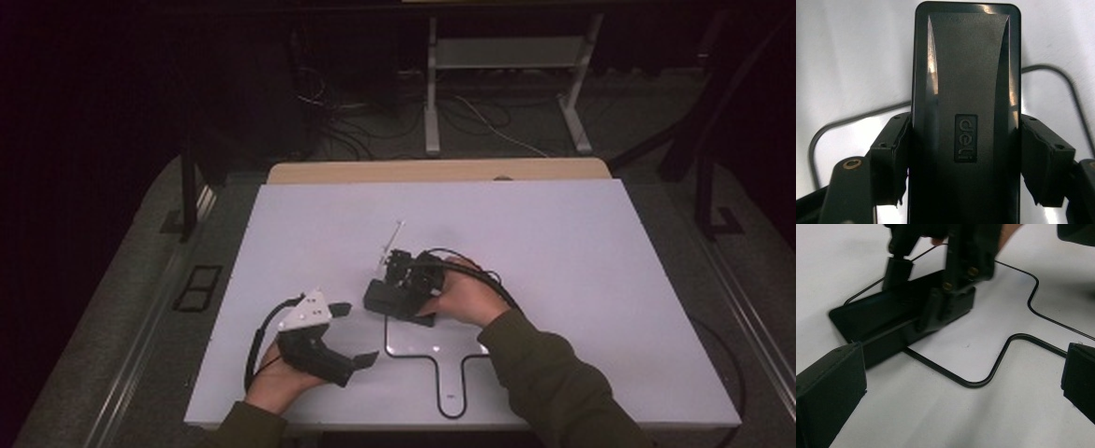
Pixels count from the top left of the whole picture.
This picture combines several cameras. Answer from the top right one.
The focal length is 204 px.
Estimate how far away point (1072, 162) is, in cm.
6.1
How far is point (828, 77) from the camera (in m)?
0.124
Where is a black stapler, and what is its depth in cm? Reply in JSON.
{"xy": [966, 116], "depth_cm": 7.8}
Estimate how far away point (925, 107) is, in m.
0.078
